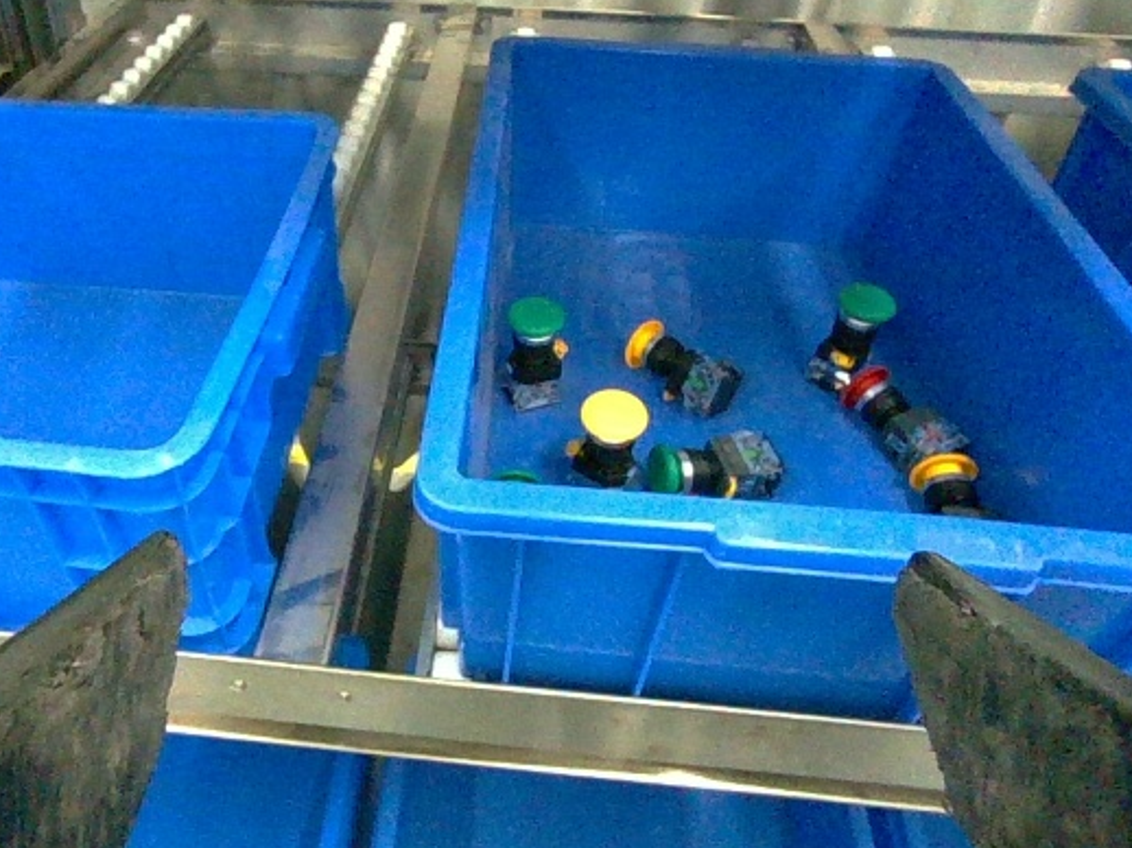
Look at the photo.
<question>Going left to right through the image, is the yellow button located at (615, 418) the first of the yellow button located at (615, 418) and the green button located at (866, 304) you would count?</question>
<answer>yes</answer>
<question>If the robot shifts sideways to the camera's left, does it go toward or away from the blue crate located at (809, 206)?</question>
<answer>away from</answer>
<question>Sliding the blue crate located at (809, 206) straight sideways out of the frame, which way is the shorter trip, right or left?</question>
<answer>right</answer>
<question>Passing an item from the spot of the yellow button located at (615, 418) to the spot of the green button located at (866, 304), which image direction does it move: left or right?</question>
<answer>right</answer>
